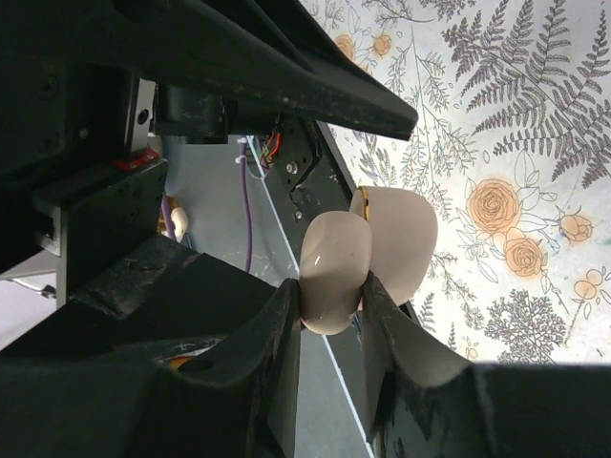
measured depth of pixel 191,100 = 40.4 cm
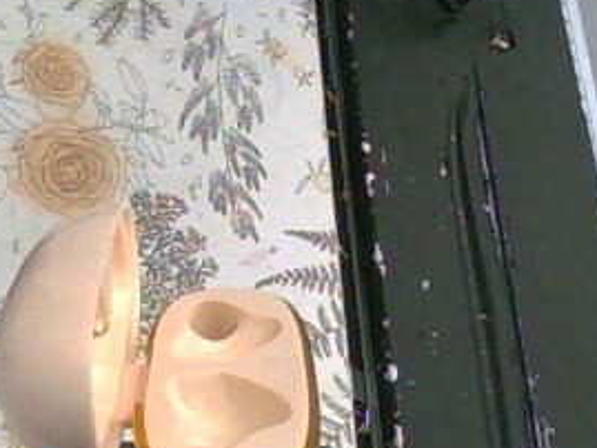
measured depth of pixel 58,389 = 10.5 cm
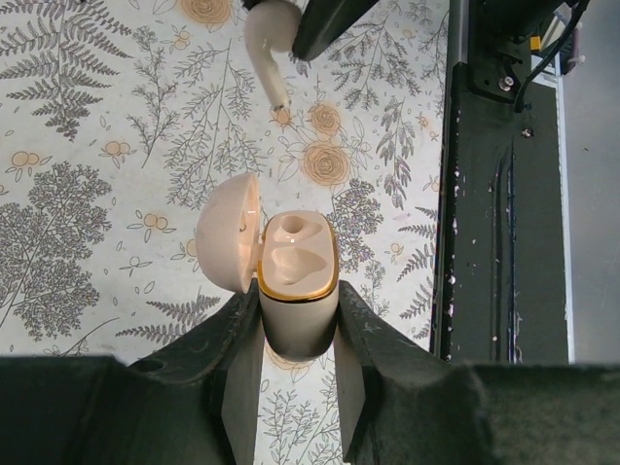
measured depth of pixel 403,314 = 33.8 cm
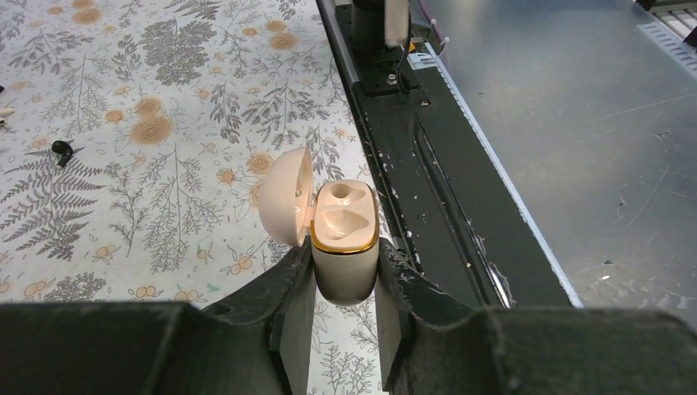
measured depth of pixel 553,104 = 44.3 cm
